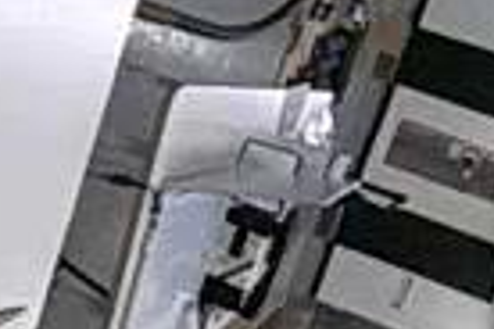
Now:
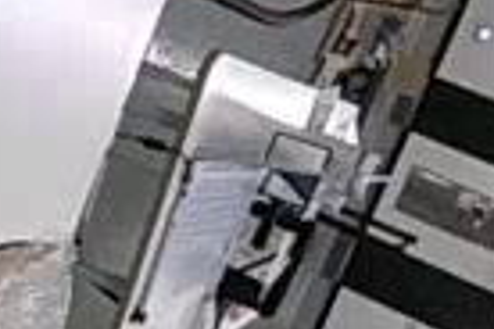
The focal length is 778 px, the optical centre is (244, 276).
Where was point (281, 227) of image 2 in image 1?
[257, 233]
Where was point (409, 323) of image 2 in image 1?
[406, 276]
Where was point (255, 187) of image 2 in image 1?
[227, 200]
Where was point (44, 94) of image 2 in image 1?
out of view
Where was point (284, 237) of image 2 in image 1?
[261, 244]
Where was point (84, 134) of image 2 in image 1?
[37, 240]
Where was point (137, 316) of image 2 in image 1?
out of view
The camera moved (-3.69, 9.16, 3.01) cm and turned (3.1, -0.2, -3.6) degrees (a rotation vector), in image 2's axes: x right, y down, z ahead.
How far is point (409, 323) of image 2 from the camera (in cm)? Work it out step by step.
Same point in image 1: (406, 276)
Lens distortion: small
Without the rotation = (406, 276) rotated by (-3.1, 0.2, 3.6) degrees = (407, 328)
Shift in y = 328 - 323 = 5 px, too small to triangulate
Depth by eye ≈ 1013.1 cm
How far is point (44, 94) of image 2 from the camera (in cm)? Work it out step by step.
Same point in image 1: out of view, so can't triangulate
Depth by eye ≈ 46.2 cm
